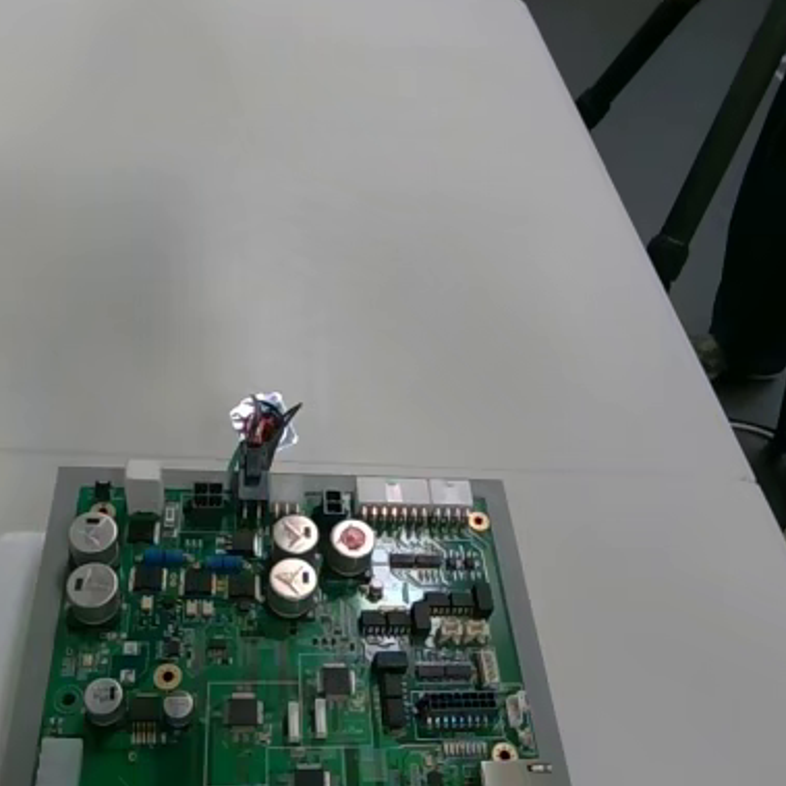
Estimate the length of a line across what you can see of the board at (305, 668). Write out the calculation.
True size ≈ 17.1 cm
Endpoints: (50, 672), (519, 666)
Size in the image = sqrt((519 - 50)^2 + (672 - 666)^2) = 469 px
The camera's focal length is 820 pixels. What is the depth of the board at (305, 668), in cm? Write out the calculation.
Depth = focal length * true size / size in the image = 820 * 17.1 / 469 = 29.9 cm
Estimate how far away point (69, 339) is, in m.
0.587
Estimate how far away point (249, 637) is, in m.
0.305
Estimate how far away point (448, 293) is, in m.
0.693
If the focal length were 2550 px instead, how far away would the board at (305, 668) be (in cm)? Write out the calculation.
Depth = focal length * true size / size in the image = 2550 * 17.1 / 469 = 93.0 cm
